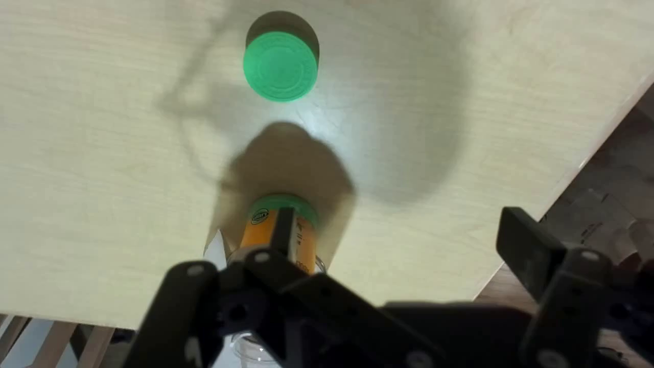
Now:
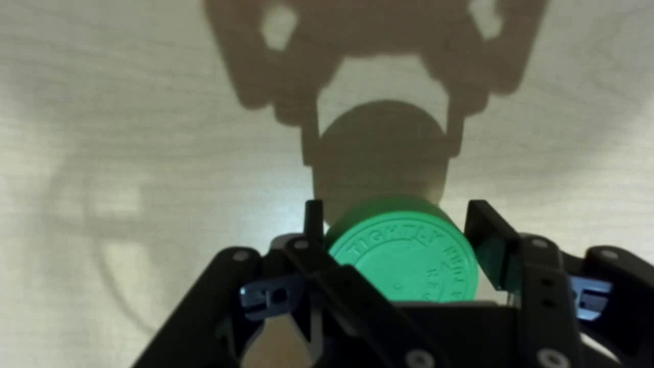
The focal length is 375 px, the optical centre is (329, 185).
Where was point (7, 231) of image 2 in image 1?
[120, 76]
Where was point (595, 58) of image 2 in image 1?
[428, 17]
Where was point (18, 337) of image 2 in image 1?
[122, 134]
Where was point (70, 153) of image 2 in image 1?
[153, 38]
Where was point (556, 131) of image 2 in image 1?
[408, 55]
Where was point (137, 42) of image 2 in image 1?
out of view
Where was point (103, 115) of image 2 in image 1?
[171, 20]
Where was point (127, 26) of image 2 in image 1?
out of view
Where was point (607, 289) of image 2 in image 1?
on the gripper
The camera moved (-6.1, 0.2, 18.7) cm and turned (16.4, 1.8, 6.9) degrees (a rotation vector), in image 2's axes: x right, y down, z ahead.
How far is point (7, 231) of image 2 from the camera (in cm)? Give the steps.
In image 1: (120, 76)
Lens distortion: small
Corrected for the turn = (120, 76) rotated by (-16.4, -1.8, -6.9) degrees = (106, 211)
Disparity in x = 106 - 7 = 99 px
Pixels from centre = 106 - 329 = -223 px
Depth = (focal length · move right - pixels from centre · move ahead) / disparity = (375 · (-6.1) - (-223) · 18.7) / 99 = (-2287.5 - (-4170.1)) / 99 = 1882.6 / 99 = 19.0 cm
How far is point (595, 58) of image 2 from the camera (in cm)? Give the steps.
In image 1: (428, 17)
Lens distortion: small
Corrected for the turn = (428, 17) rotated by (-16.4, -1.8, -6.9) degrees = (395, 126)
Disparity in x = 395 - 595 = -200 px
Pixels from centre = 395 - 329 = 66 px
Depth = (focal length · move right - pixels from centre · move ahead) / disparity = (375 · (-6.1) - 66 · 18.7) / (-200) = (-2287.5 - 1234.2) / (-200) = -3521.7 / (-200) = 17.6 cm
